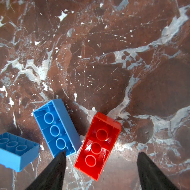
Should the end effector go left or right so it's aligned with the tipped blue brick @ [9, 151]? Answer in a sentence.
Compared with the jaws, the tipped blue brick @ [9, 151] is off to the left.
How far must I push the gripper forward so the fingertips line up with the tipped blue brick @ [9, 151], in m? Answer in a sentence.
The forward offset of the tipped blue brick @ [9, 151] from the gripper's fingertips along the gripper's axis is 0.03 m.
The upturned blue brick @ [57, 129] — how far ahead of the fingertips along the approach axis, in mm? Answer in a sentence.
In the gripper's forward direction, the gap from the tips to the upturned blue brick @ [57, 129] measures 41 mm.
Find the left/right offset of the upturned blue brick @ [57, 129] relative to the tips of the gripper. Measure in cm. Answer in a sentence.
Taken left-right from the claw, the upturned blue brick @ [57, 129] is located 5 cm to the left.
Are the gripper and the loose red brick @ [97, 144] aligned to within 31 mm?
Yes
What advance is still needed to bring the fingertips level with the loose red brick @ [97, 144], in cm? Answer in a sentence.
To be level with the loose red brick @ [97, 144], the gripper must still advance 2 cm.
